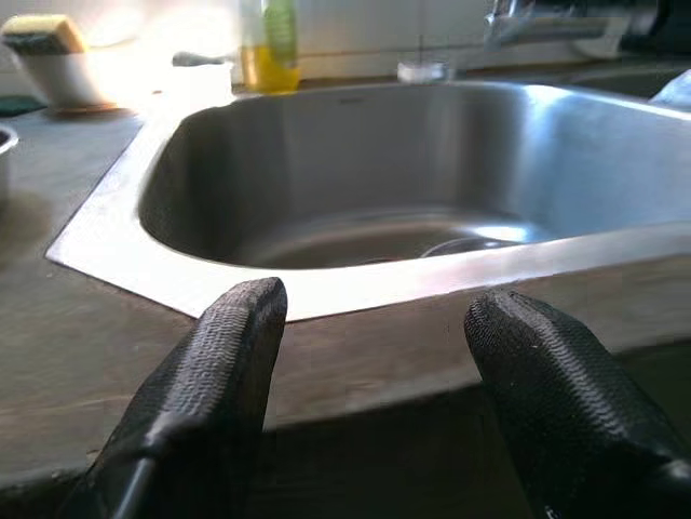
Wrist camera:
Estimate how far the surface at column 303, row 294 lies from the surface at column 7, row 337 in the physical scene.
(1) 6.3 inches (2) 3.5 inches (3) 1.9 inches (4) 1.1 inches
2
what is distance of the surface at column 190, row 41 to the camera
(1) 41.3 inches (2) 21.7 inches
2
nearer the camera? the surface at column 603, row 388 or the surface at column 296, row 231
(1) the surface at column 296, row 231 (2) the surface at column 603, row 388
2
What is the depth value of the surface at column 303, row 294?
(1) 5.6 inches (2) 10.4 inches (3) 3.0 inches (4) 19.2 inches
1
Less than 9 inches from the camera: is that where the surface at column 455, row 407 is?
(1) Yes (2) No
1
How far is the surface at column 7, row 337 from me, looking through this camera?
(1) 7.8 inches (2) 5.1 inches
2
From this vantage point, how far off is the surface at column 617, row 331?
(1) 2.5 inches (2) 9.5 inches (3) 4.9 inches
3
